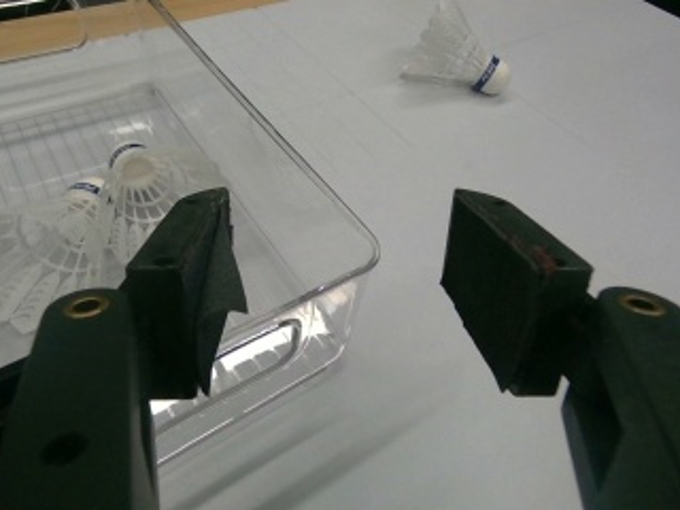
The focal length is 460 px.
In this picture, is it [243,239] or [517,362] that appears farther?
[243,239]

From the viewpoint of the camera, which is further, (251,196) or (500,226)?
(251,196)

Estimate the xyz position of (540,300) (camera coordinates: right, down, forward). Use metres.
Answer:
(0.034, 0.008, 0.081)

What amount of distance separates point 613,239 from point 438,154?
0.120 meters

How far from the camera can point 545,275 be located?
8.0cm

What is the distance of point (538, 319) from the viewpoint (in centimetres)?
8.2

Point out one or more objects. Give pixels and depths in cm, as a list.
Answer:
- loose shuttlecock (455, 54): 34.5 cm

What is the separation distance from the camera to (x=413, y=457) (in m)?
0.192

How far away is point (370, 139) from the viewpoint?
320mm

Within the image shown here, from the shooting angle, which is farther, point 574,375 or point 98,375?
point 574,375

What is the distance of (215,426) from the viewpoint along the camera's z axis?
18.8cm

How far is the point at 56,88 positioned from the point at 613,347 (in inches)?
14.49

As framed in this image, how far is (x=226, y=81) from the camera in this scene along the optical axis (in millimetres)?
210

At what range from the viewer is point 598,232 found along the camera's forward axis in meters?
0.290

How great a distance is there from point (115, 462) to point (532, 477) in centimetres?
19.1

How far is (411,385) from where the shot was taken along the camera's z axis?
0.695ft

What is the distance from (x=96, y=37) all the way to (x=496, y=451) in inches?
15.96

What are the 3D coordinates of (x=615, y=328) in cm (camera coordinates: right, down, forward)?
(4.1, 1.1, 7.1)
